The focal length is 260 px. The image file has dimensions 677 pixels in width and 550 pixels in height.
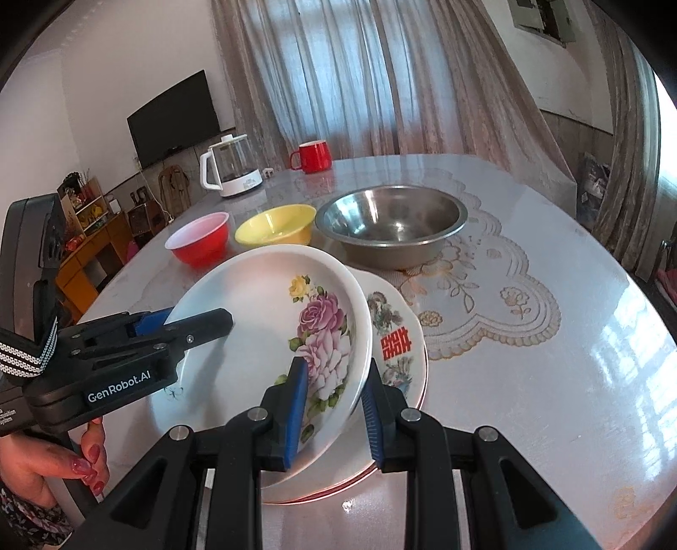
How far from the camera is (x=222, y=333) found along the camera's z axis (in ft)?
0.539

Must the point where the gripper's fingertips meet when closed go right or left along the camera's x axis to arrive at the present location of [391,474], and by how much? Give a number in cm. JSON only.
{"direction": "right", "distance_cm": 3.5}

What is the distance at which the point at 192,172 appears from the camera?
1.917 meters

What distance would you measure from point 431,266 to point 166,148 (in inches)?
99.07

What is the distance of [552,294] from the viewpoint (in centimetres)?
20.4

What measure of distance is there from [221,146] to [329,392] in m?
0.715

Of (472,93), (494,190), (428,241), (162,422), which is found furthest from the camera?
(472,93)

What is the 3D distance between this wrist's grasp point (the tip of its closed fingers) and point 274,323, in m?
0.055

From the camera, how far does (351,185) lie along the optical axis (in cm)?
54.3

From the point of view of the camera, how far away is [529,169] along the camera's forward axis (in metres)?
1.198

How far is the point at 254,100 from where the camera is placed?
144.3cm

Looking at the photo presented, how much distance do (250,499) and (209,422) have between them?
11.2cm

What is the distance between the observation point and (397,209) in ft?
1.083

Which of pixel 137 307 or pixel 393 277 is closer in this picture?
pixel 393 277

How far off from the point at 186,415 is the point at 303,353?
89 mm

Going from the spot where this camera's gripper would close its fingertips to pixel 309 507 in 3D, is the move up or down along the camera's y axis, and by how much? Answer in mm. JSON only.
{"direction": "down", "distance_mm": 93}

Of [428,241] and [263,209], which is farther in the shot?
[263,209]

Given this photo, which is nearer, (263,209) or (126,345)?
(126,345)

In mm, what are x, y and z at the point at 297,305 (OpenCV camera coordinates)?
(-22, 7, 163)

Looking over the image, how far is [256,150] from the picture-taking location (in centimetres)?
171.2

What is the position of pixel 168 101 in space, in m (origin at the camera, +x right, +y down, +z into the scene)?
(-1.412, -1.662, 1.421)

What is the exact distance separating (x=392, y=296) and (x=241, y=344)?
113 millimetres

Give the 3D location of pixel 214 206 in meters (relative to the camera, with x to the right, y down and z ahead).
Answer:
(-0.335, -0.252, 0.654)

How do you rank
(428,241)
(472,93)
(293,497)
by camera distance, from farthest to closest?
(472,93)
(428,241)
(293,497)

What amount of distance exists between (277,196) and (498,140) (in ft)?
4.994

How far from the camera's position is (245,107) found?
4.859ft

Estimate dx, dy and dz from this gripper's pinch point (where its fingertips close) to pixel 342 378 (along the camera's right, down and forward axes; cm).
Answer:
(0.3, 0.2, -1.1)
